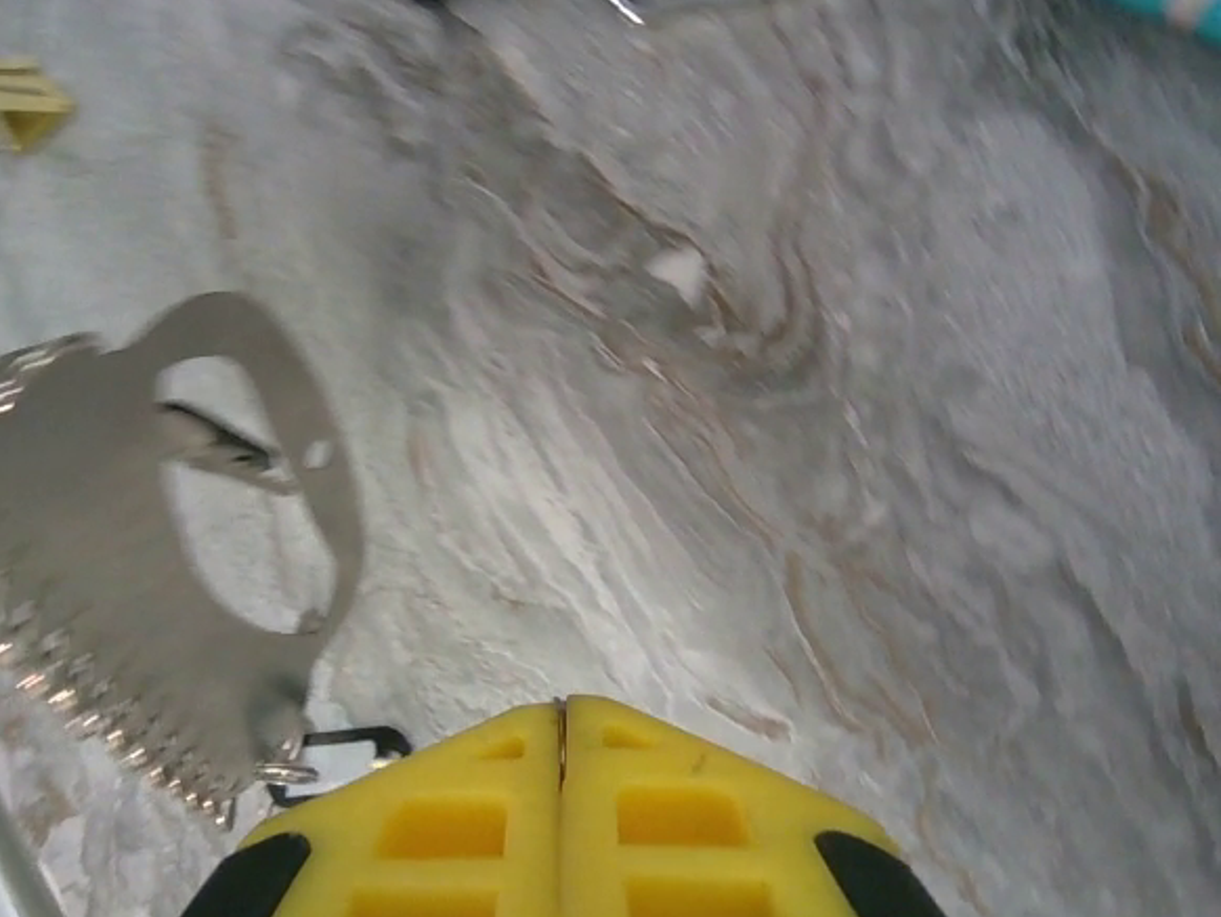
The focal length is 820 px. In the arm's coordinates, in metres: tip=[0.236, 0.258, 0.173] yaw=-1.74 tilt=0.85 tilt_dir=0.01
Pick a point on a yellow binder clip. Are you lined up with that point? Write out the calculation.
Yellow binder clip: at (11, 101)
Going straight down, the gripper lands at: (672, 757)
Gap right in the image ~ -0.280 m
Gap up in the image ~ 0.286 m
Image right, in the arm's axes = (cos(yaw), sin(yaw)) = (cos(-1.74), sin(-1.74)) = (-0.168, -0.986)
Image up, in the arm's axes = (-sin(yaw), cos(yaw)) = (0.986, -0.168)
Move = gap right * image right + gap up * image up = -0.280 * (-0.168, -0.986) + 0.286 * (0.986, -0.168) = (0.329, 0.228) m
Goal = tip + move = (0.236, 0.258) + (0.329, 0.228) = (0.565, 0.486) m
Length of the move = sqrt(0.329**2 + 0.228**2) = 0.400 m
Lined up (within 0.02 m)? 0.400 >= 0.02, so no
